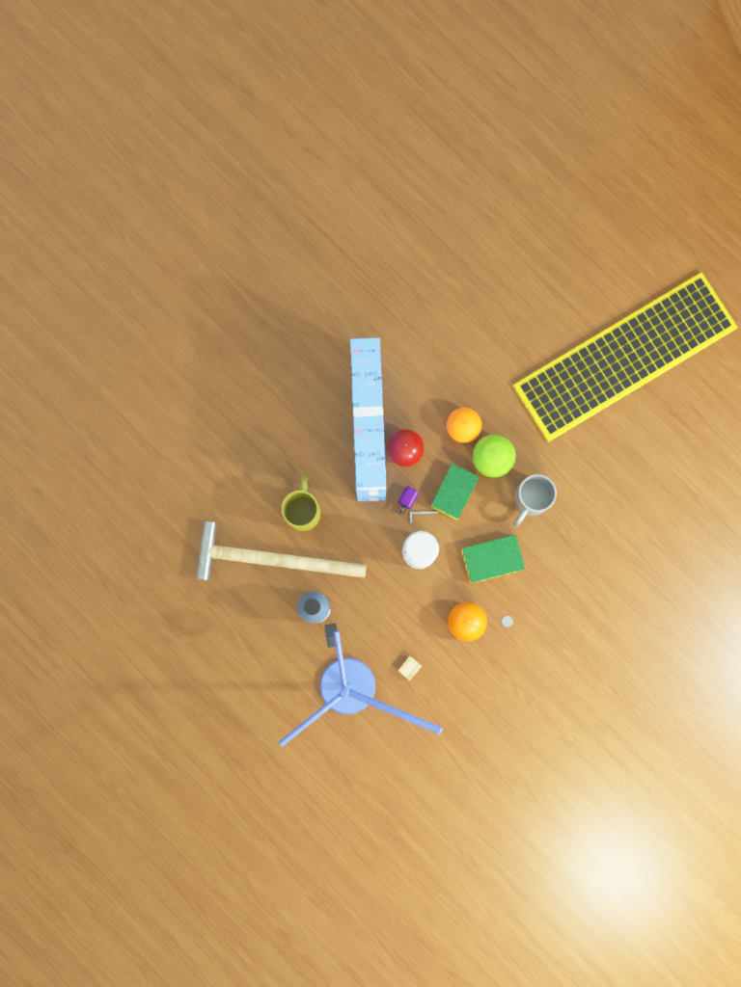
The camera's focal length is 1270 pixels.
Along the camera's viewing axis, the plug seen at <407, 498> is 2.42m out.
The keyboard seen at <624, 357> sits 2.46m from the camera.
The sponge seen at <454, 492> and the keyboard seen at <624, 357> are 0.43m apart.
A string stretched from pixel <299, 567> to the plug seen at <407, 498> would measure 0.24m.
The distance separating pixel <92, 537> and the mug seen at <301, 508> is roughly 0.41m.
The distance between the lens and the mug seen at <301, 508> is 2.44m.
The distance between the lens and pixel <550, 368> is 2.45m.
